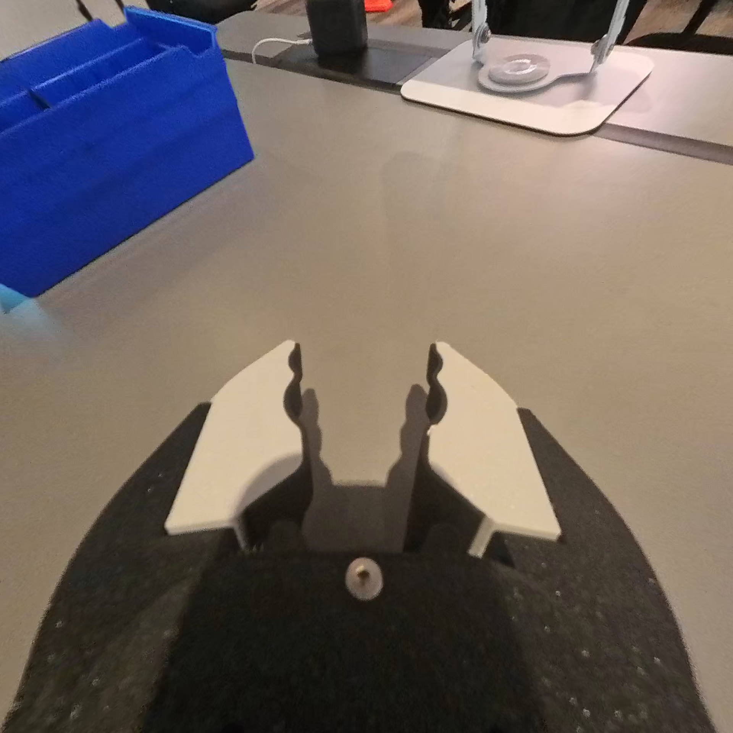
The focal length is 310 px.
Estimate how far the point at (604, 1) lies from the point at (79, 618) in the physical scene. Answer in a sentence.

The real-world distance between the point at (79, 618) and the point at (604, 1) is approximately 1166 mm.

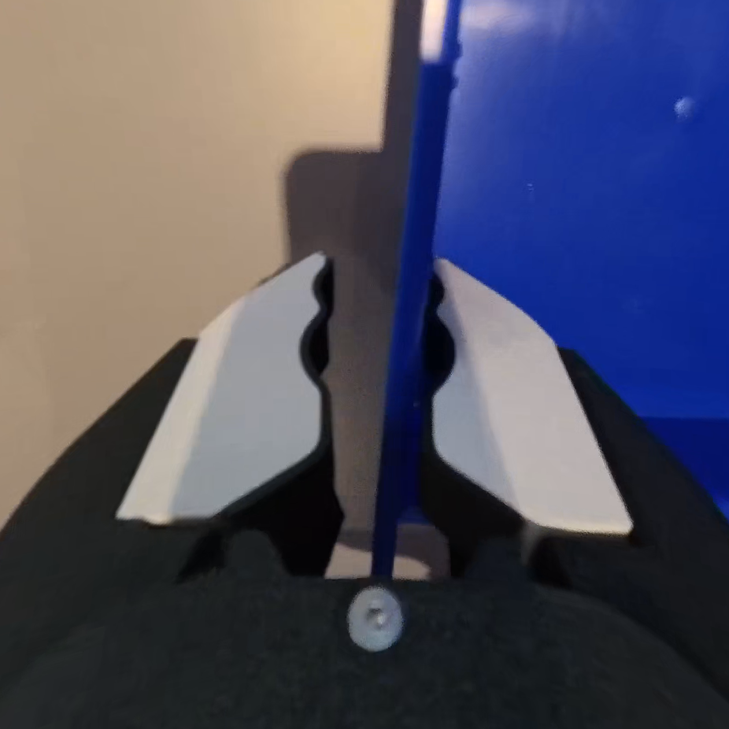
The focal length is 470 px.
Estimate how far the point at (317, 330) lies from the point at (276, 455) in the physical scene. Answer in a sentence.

The real-world distance between the point at (276, 455) and the point at (317, 330) is approximately 33 mm.

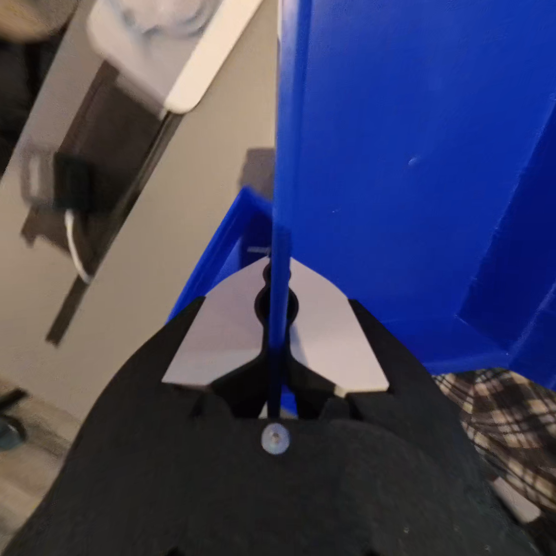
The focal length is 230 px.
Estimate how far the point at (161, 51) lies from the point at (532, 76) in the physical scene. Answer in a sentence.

The real-world distance between the point at (532, 76) and the point at (161, 51) is approximately 399 mm.

